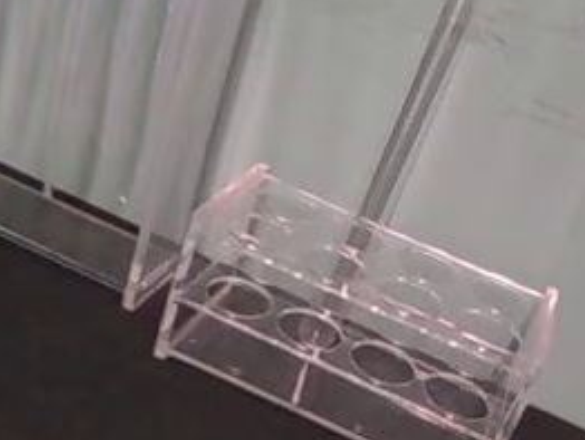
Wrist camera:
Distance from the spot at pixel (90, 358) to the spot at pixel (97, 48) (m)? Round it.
0.17 m
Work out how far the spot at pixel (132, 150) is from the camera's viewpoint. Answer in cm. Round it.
47 cm
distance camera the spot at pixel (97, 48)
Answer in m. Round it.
0.45 m
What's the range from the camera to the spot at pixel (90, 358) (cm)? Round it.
38 cm
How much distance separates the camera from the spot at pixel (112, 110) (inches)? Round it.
18 in
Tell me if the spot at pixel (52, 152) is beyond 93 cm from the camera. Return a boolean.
false
